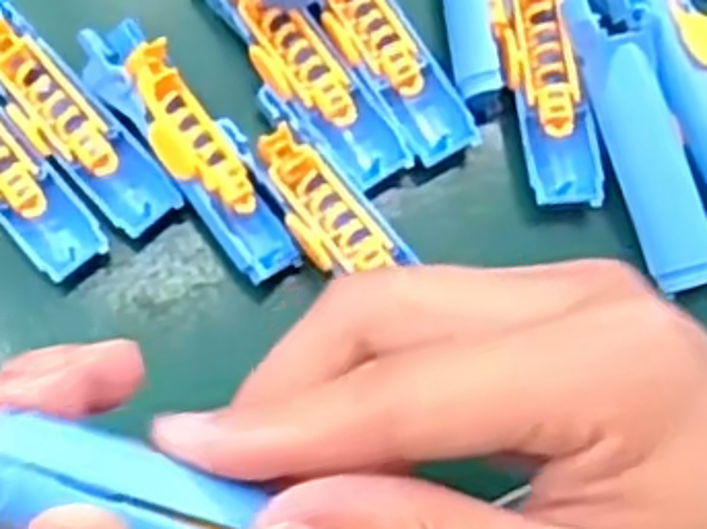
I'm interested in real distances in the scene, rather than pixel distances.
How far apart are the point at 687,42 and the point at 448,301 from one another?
0.422 ft

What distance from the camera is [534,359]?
19.3 cm

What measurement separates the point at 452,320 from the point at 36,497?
7.7cm

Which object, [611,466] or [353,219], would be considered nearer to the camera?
[611,466]

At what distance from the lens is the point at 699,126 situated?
30.2cm

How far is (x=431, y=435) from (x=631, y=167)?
12.9cm

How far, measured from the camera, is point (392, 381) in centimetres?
19.7

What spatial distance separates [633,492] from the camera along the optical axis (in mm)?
194

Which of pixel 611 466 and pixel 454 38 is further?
pixel 454 38

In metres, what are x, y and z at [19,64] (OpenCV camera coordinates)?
(-0.084, -0.050, 0.286)

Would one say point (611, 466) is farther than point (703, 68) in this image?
No

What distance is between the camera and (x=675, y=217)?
29.9 centimetres

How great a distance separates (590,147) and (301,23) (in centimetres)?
7.9

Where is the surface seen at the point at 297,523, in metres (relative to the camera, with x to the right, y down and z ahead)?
(-0.009, 0.041, 0.192)

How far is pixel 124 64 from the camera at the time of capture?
282 mm

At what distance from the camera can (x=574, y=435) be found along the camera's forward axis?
19.2cm

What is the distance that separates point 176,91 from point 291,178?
0.036 meters

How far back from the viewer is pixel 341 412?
7.75 inches

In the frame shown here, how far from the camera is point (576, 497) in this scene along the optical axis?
19.9cm

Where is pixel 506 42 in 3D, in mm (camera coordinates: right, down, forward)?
(39, -57, 304)
